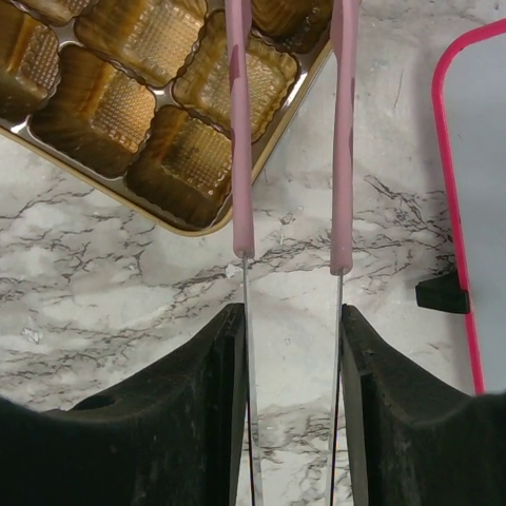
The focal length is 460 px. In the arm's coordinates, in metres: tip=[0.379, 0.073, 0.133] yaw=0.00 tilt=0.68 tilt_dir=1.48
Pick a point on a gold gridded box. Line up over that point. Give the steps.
Gold gridded box: at (89, 76)
Going straight down, the gripper lands at: (286, 249)
Offset right in the image ≈ -0.091 m
Offset up in the image ≈ 0.089 m
Image right, in the arm's axes = (cos(yaw), sin(yaw)) = (cos(0.00), sin(0.00)) = (1.000, 0.000)
Image up, in the arm's axes = (-sin(yaw), cos(yaw)) = (0.000, 1.000)
Move = offset right × image right + offset up × image up = -0.091 × (1.000, 0.000) + 0.089 × (0.000, 1.000) = (-0.091, 0.089) m
Target = tip + move = (0.379, 0.073) + (-0.091, 0.089) = (0.288, 0.162) m
Distance to move = √((-0.091)² + 0.089²) = 0.127 m
Lined up already (within 0.02 m)? 0.127 ≥ 0.02, so no
